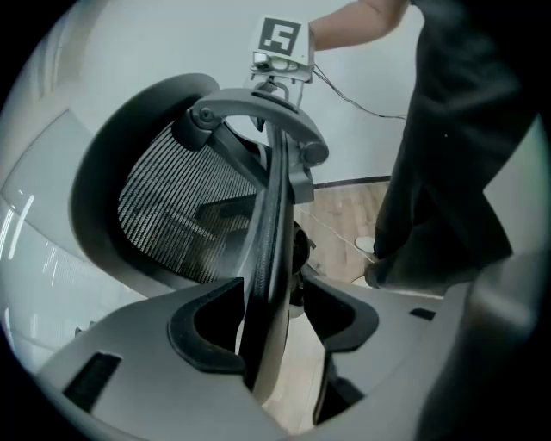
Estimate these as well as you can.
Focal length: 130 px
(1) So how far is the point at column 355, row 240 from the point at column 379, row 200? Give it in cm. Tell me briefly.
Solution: Estimated: 51.3 cm.
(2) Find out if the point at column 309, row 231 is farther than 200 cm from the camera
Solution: no
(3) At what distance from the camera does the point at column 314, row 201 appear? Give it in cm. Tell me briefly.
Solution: Estimated at 134.4 cm.
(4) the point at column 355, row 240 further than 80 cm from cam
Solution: yes
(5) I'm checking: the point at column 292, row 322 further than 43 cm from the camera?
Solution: yes
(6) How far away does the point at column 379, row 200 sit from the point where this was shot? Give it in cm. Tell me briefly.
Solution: Roughly 107.0 cm.
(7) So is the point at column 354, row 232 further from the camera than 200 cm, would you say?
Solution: no
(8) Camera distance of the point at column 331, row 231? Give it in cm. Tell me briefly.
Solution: I'd say 111.2 cm.
